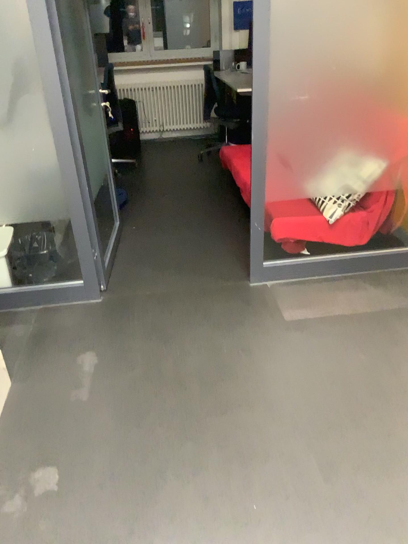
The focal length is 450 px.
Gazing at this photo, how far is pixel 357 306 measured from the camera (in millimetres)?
2473

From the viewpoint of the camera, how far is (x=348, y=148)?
2406 mm

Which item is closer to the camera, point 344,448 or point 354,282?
point 344,448

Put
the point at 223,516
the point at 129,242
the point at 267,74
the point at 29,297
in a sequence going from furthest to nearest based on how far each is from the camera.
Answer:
1. the point at 129,242
2. the point at 29,297
3. the point at 267,74
4. the point at 223,516

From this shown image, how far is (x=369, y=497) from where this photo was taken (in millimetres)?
1498

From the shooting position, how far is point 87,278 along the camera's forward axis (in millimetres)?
2543

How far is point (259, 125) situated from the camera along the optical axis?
2.33 metres

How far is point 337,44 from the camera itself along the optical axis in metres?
2.16

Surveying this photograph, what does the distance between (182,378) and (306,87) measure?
1.53m

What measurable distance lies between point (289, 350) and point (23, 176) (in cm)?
157

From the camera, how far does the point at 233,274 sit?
2.85 metres

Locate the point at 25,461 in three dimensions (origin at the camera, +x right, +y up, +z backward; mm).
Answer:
(-663, -728, -1684)

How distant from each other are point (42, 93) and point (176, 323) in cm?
130

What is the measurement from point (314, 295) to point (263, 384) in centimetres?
80

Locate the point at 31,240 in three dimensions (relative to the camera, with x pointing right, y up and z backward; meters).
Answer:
(-0.98, 0.15, -2.59)

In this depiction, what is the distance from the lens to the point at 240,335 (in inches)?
90.7

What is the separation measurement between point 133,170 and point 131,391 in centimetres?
335

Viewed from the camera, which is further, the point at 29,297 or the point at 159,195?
the point at 159,195

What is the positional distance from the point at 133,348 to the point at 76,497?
808mm

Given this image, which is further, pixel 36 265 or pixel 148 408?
pixel 36 265

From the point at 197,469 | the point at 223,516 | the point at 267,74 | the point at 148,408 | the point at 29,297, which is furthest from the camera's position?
the point at 29,297

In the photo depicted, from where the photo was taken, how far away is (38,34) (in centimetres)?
198

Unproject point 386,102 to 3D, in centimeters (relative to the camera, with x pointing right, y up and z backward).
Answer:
(95, 85, -234)
